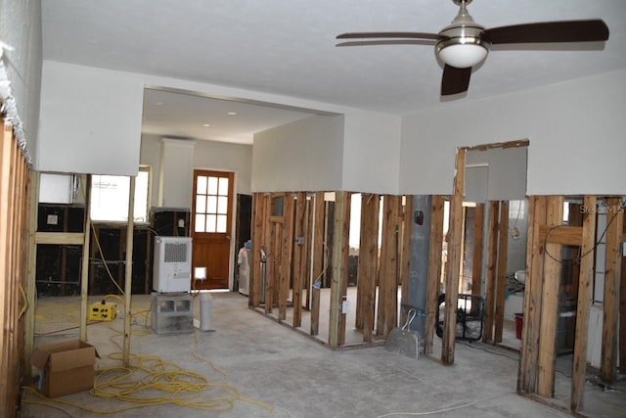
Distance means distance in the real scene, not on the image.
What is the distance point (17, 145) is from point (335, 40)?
7.20 ft

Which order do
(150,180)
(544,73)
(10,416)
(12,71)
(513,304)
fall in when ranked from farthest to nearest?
(150,180)
(513,304)
(544,73)
(10,416)
(12,71)

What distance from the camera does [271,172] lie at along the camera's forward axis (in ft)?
24.4

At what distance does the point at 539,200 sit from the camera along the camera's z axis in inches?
175

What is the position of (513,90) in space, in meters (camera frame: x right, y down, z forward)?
(1.88, -1.11, 4.64)

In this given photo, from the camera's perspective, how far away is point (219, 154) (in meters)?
9.47

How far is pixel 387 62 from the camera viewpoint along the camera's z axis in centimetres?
397

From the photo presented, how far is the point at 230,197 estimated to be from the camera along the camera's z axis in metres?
9.68

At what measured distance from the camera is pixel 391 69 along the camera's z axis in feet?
13.7

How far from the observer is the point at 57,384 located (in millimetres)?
3881

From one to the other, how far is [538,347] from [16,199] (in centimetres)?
424

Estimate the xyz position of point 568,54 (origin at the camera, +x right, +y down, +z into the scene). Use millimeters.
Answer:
(1857, -1122, 3586)

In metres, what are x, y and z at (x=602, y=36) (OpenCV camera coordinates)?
(1.33, -0.79, 2.27)

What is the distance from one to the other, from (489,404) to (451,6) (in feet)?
10.6

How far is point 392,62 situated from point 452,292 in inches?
104

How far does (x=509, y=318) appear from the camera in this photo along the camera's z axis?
7.56m

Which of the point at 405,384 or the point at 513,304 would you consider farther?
the point at 513,304

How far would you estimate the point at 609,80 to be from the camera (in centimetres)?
393

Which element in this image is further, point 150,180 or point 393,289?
point 150,180

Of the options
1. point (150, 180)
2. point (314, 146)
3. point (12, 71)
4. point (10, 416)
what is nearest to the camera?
point (12, 71)

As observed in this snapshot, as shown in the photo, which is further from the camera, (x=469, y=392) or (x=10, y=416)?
(x=469, y=392)

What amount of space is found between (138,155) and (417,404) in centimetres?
337

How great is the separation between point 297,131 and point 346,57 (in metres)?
2.97
